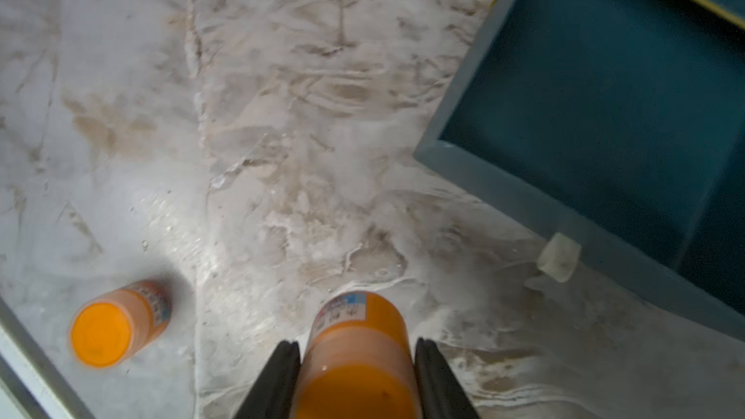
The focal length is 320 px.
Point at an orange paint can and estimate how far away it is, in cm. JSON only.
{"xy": [121, 320], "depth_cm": 16.2}
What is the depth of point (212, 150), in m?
0.204
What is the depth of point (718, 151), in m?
0.214
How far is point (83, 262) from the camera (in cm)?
19.6
